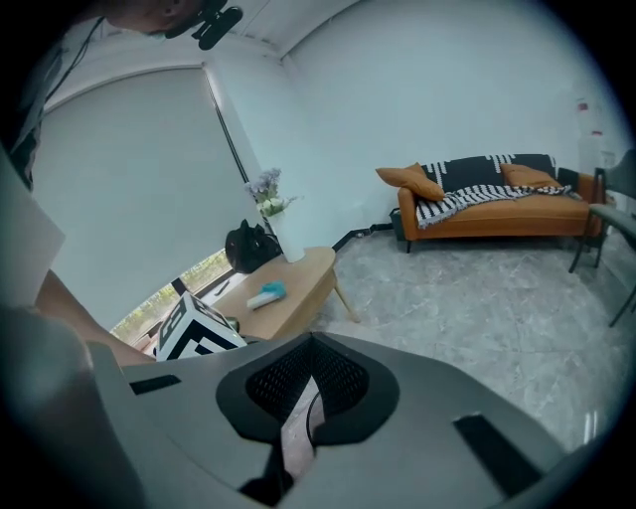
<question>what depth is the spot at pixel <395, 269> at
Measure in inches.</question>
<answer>~42.2 inches</answer>
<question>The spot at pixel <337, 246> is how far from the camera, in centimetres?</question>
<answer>~178.7 centimetres</answer>
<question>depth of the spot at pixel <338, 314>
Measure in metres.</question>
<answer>~0.920 metres</answer>
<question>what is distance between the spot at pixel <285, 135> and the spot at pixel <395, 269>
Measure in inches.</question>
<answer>~61.6 inches</answer>
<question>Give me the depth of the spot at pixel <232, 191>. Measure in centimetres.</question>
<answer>~112.6 centimetres</answer>
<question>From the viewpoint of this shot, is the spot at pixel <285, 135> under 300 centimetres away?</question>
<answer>Yes</answer>
